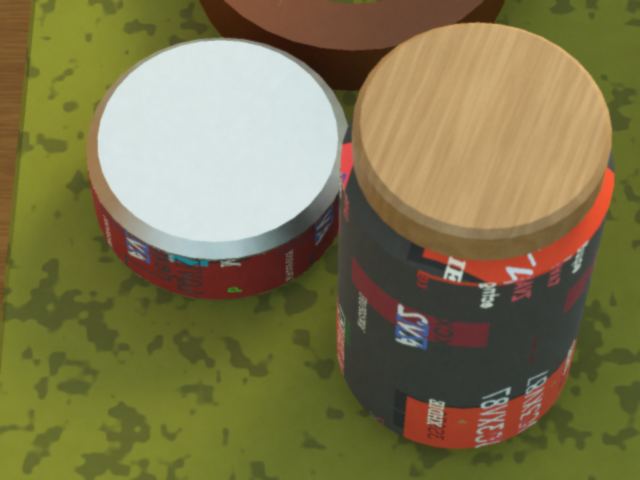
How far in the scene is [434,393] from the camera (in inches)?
23.69

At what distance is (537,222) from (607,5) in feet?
0.713

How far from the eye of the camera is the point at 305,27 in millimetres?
691

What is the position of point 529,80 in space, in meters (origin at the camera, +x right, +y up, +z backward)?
(0.056, 0.043, -0.551)

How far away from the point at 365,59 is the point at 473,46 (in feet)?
0.453

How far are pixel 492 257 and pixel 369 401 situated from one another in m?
0.110

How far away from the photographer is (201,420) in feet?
2.112

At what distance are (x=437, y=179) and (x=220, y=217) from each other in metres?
0.123

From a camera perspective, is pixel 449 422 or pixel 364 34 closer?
pixel 449 422

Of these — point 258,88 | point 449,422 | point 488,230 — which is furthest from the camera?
point 258,88

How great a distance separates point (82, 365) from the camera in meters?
0.653

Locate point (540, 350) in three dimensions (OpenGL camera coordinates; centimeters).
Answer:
(6.3, -3.2, -58.9)

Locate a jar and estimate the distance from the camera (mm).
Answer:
(469, 231), 527 mm

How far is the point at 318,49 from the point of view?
0.688 meters

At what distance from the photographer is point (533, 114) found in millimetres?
545

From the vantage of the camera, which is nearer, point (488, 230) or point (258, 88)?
point (488, 230)

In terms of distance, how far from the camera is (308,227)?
0.644 m

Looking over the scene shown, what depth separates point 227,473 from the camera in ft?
2.082
